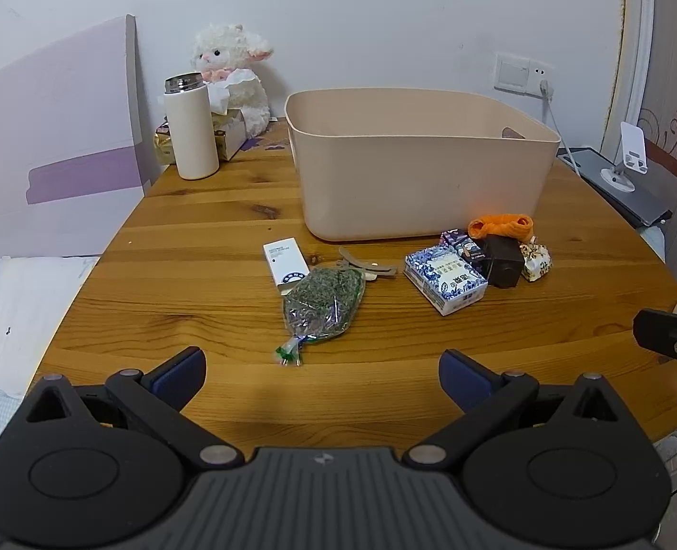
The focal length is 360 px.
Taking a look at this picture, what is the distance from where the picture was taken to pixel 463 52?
619 millimetres

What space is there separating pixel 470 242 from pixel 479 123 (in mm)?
244

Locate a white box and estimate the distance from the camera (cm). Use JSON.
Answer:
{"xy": [285, 264], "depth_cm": 31.1}

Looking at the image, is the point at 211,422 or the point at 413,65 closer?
the point at 211,422

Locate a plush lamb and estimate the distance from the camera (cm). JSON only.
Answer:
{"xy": [232, 73], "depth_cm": 53.0}

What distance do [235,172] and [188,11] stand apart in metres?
0.410

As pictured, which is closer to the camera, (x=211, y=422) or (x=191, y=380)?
(x=191, y=380)

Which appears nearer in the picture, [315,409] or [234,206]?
[315,409]

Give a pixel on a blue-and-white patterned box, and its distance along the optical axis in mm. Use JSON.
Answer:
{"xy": [445, 281], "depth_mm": 283}

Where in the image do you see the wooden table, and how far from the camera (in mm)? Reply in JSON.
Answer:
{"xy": [209, 250], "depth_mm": 352}

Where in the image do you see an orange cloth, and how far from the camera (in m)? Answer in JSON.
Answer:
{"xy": [499, 225], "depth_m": 0.315}

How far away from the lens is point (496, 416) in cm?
7.4

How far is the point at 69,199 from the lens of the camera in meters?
0.647

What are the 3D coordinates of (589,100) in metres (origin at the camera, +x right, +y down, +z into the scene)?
(0.661, -0.445, 0.673)

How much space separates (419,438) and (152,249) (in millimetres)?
324

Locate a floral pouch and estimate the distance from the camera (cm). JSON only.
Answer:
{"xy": [535, 261], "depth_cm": 30.7}

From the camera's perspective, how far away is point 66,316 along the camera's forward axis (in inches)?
10.69

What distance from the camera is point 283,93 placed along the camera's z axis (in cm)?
67.2

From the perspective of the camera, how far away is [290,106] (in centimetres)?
38.5

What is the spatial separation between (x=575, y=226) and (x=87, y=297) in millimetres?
587

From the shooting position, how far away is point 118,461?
51 millimetres

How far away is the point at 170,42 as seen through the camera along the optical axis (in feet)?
1.842

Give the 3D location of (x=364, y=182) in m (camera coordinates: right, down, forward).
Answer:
(0.023, -0.080, 0.301)
